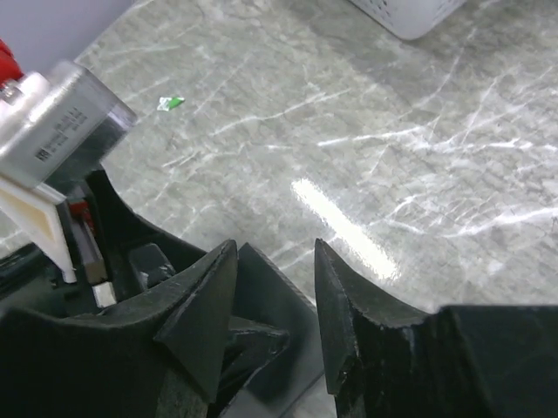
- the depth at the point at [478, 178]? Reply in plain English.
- The point at [478, 178] sits about 0.244 m away.
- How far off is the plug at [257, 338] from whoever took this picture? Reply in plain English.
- About 0.179 m.
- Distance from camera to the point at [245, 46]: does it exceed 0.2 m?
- yes
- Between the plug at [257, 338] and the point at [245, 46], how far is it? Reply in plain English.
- About 0.283 m apart.
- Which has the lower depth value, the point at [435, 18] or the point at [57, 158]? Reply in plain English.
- The point at [57, 158] is the nearer one.
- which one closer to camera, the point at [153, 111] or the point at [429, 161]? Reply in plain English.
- The point at [429, 161], it seems.
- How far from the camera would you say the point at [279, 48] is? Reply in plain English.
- 0.329 m or so.
